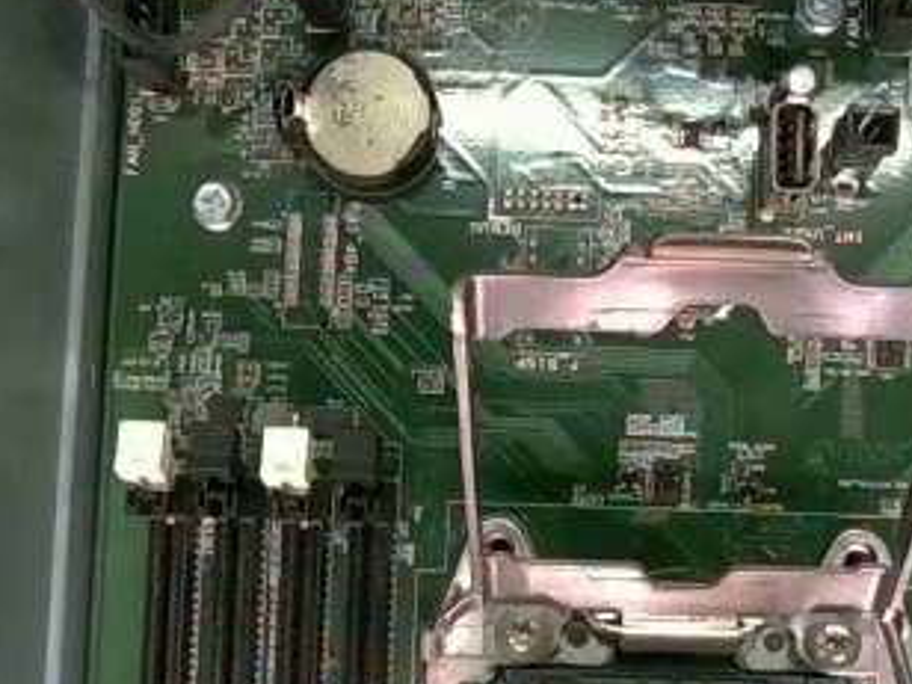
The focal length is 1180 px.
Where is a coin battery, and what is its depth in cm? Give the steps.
Location: (365, 114)
Edge pixels: (326, 58), (404, 190)
Size in the image = √((404 - 326)² + (190 - 58)²) = 153 px
Actual size ≈ 2.3 cm
Distance from the camera = focal length × actual size / size in the image = 1180 × 2.3 / 153 = 17.7 cm
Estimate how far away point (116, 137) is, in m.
0.185
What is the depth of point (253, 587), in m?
0.178
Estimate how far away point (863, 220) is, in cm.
18.6
